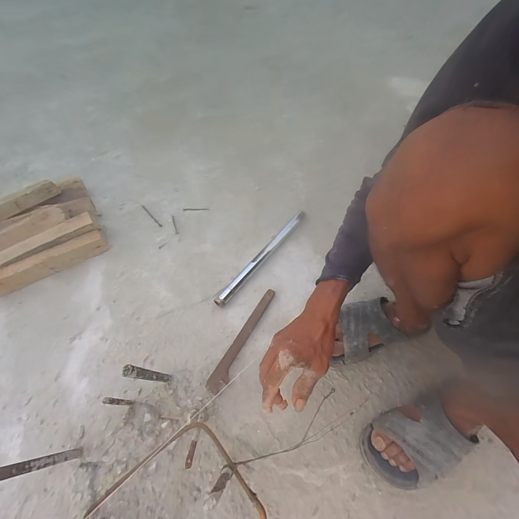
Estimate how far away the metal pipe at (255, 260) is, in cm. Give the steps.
Edge pixels: (304, 212), (216, 305)
Actual size ≈ 32.4 cm
Apparent size = √((304 − 216)² + (305 − 212)²) = 128 px
Focal length ≈ 240 px
Distance = focal length × actual size ÷ apparent size = 240 × 32.4 ÷ 128 = 60.8 cm
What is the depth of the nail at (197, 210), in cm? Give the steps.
Edge pixels: (182, 209), (209, 209)
Actual size ≈ 7.9 cm
Apparent size = 209 − 182 = 27 px
Distance = focal length × actual size ÷ apparent size = 240 × 7.9 ÷ 27 = 70.2 cm
